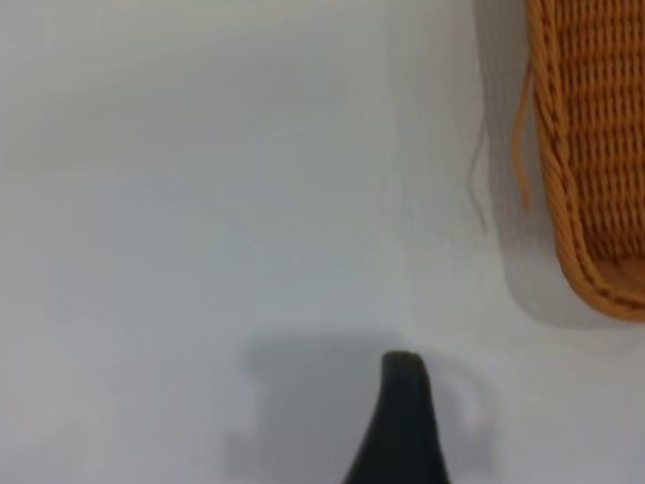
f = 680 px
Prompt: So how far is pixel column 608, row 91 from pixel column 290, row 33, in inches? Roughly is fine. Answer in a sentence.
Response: The direct distance between pixel column 608, row 91 and pixel column 290, row 33 works out to 9 inches.

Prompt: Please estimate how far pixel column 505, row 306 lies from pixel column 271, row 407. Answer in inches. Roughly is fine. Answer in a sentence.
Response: The distance from pixel column 505, row 306 to pixel column 271, row 407 is 6 inches.

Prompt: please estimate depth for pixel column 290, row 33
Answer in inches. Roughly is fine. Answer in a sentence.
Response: From where the picture was taken, pixel column 290, row 33 is about 19 inches away.

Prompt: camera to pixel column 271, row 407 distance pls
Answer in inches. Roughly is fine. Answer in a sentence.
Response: The camera sees pixel column 271, row 407 at a depth of 17 inches.

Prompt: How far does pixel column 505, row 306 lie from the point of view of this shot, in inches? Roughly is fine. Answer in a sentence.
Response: In this image, the depth of pixel column 505, row 306 is roughly 17 inches.

